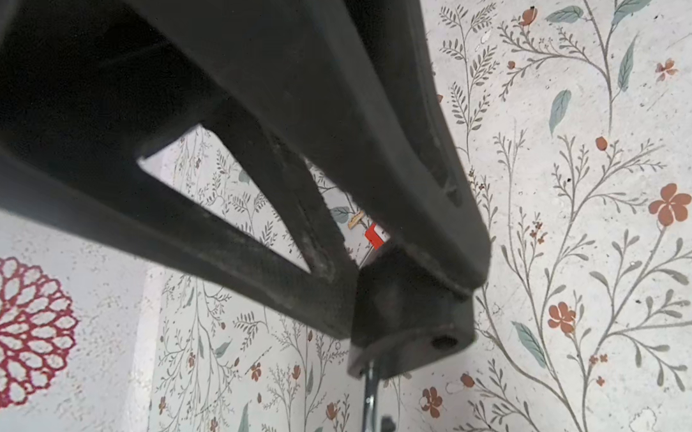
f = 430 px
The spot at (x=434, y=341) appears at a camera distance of 8 centimetres.
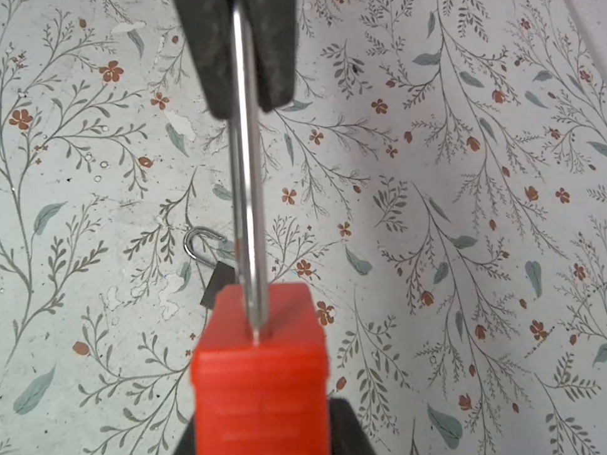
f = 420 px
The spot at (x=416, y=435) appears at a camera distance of 34 centimetres.
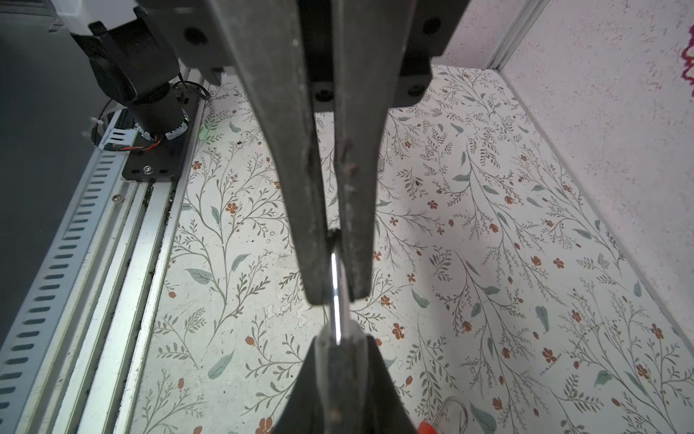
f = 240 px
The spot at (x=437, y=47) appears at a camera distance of 10 centimetres.
